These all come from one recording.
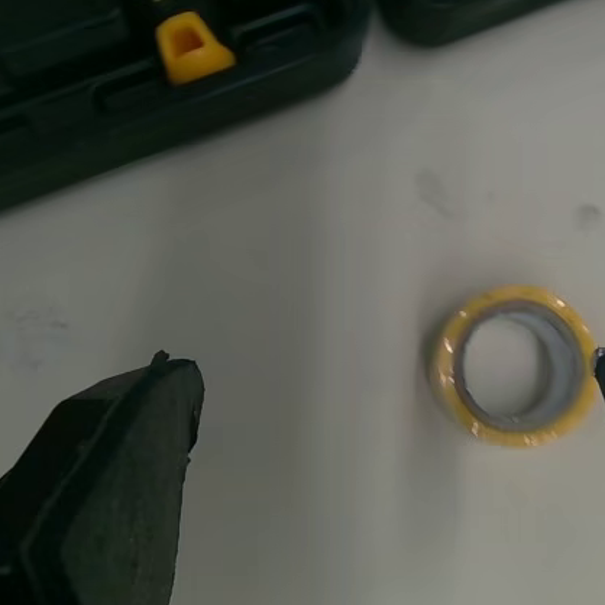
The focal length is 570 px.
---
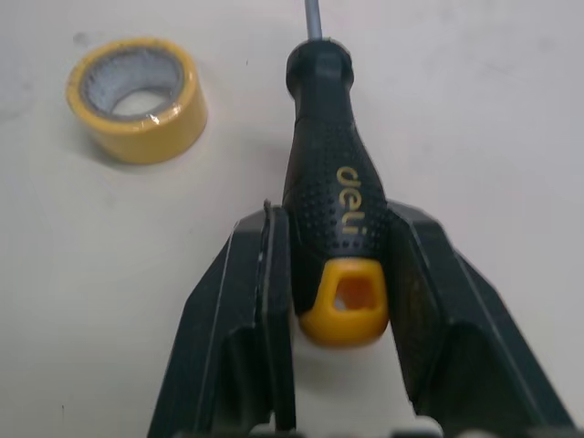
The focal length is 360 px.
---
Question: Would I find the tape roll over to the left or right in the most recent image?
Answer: left

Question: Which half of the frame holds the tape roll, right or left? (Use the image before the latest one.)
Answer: right

